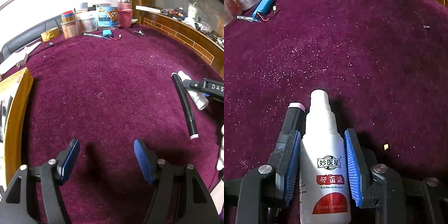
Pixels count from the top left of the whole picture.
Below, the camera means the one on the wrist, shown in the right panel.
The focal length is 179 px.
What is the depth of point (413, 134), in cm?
10.7
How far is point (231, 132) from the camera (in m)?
0.181
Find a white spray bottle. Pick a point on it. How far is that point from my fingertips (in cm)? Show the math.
Where the fingertips would meet: pixel (320, 139), depth ≈ 12.9 cm
White spray bottle: pixel (325, 164), depth ≈ 9.3 cm
Forward = object depth - fingertip depth = 9.3 - 12.9 = -3.6 cm
Right of the fingertips ≈ 0.2 cm
Down from the fingertips ≈ 0.5 cm
Straight-line distance = √(forward² + right² + down²) = √((-3.6)² + 0.2² + 0.5²) = 3.6 cm
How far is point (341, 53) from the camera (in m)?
0.181
